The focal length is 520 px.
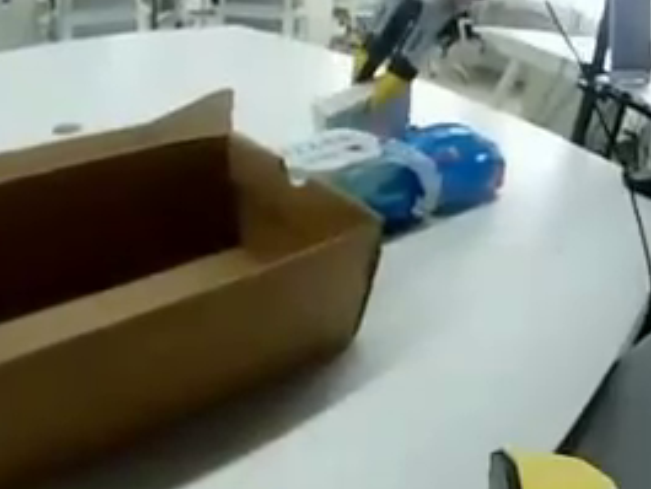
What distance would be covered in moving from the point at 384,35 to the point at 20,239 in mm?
395

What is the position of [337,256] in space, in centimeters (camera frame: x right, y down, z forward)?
(0.7, 0.6, 27.5)

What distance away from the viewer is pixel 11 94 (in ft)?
2.204

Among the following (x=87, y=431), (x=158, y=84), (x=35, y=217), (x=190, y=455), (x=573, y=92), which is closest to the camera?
(x=87, y=431)

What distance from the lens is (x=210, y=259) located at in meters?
0.386

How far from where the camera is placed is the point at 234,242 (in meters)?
0.405

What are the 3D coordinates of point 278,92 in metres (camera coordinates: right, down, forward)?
(-0.067, -0.236, 0.788)

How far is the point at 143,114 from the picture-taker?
63.7 cm

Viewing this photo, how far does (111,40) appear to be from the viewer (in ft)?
3.423

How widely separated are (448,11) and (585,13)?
15.261 feet

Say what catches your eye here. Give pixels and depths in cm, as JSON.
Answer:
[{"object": "open shoe box", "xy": [84, 293], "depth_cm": 32.5}]

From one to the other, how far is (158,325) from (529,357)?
0.265 meters

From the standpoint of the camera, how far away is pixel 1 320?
0.934ft

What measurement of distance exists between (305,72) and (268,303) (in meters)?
0.760

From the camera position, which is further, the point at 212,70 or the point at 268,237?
the point at 212,70

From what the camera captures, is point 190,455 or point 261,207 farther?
point 261,207

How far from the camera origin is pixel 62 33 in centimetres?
243.6

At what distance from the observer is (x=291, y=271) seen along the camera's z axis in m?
0.252
